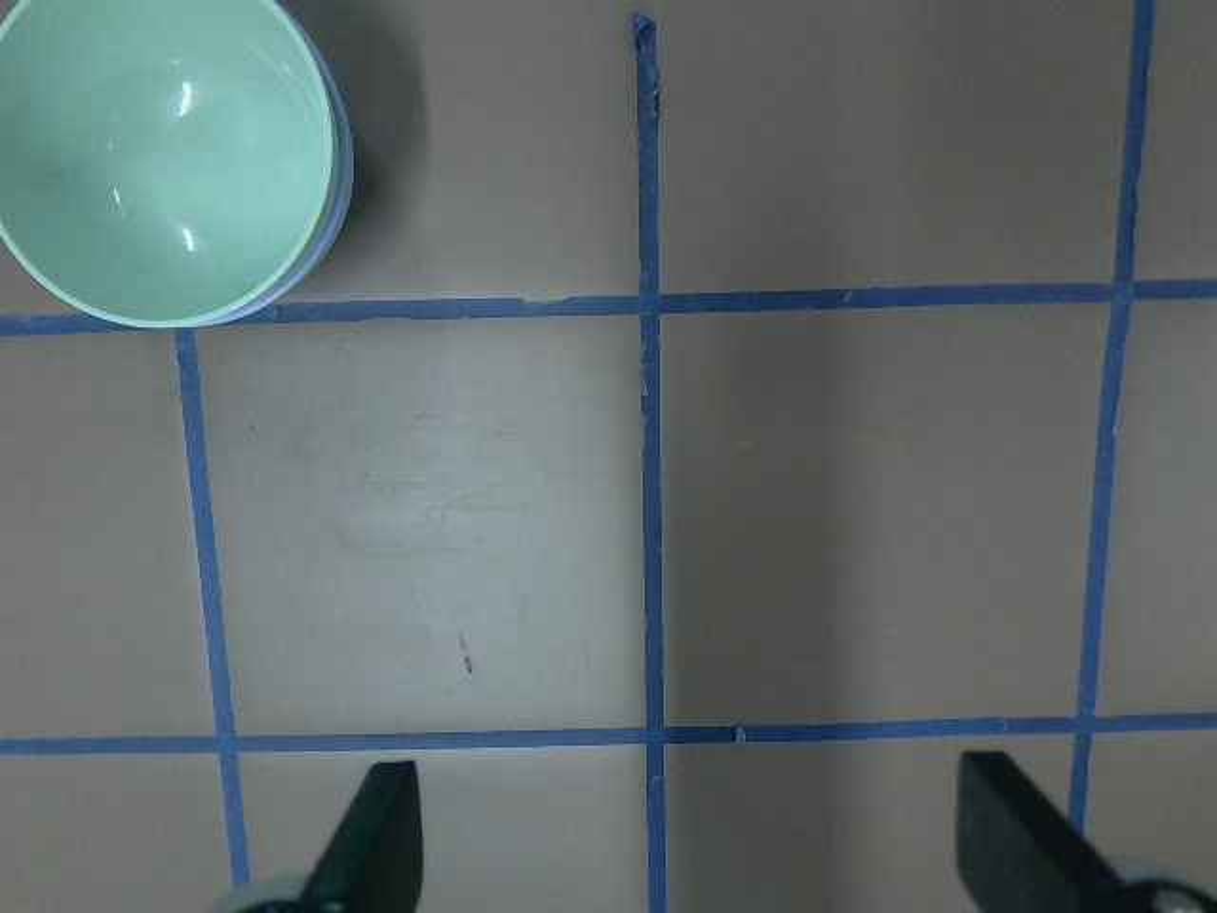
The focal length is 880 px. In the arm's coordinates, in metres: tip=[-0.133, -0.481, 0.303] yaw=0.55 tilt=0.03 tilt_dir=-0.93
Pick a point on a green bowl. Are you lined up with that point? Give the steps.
Green bowl: at (172, 175)
Spot straight below the gripper: (639, 486)
Gap right in the image ~ -0.224 m
Gap up in the image ~ 0.161 m
Image right, in the arm's axes = (cos(yaw), sin(yaw)) = (cos(0.55), sin(0.55)) = (0.853, 0.523)
Image up, in the arm's axes = (-sin(yaw), cos(yaw)) = (-0.523, 0.853)
Move = gap right * image right + gap up * image up = -0.224 * (0.853, 0.523) + 0.161 * (-0.523, 0.853) = (-0.275, 0.020) m
New position = tip + move = (-0.133, -0.481) + (-0.275, 0.020) = (-0.408, -0.461) m
Distance to move = sqrt((-0.275)**2 + 0.020**2) = 0.276 m
Lined up (within 0.02 m)? 0.276 >= 0.02, so no
